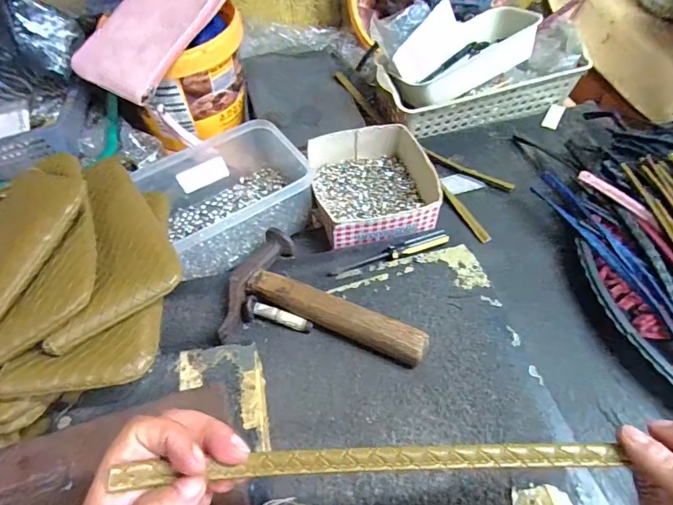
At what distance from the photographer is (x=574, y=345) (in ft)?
1.48

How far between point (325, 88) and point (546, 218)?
35.4 cm

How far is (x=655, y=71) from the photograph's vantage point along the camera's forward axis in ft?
2.31

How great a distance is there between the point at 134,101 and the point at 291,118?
0.690 feet

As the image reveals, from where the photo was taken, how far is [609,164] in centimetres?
54.3

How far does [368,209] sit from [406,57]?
0.24 metres

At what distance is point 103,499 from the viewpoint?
0.590 feet

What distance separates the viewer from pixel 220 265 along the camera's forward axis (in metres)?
0.49

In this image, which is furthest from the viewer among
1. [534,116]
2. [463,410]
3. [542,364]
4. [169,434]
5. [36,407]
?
[534,116]

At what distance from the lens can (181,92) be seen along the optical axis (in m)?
0.56

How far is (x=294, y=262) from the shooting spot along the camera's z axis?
0.48 meters

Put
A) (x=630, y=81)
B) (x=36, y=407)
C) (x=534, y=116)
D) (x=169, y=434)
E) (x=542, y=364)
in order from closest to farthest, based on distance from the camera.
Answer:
1. (x=169, y=434)
2. (x=36, y=407)
3. (x=542, y=364)
4. (x=534, y=116)
5. (x=630, y=81)

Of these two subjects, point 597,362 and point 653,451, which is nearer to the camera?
point 653,451

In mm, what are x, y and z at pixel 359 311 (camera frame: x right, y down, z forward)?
(21, 56, 422)

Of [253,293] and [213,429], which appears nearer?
[213,429]

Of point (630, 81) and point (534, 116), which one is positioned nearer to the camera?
point (534, 116)

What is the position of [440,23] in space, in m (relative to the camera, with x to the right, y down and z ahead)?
(0.148, -0.330, 0.644)

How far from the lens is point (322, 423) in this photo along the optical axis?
38.2cm

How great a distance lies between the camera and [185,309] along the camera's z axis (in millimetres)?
444

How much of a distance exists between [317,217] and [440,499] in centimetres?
32.4

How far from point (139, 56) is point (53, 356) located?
35.4 centimetres

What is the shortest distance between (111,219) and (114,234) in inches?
0.71

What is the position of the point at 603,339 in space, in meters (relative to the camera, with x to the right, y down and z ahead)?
(0.267, 0.088, 0.457)
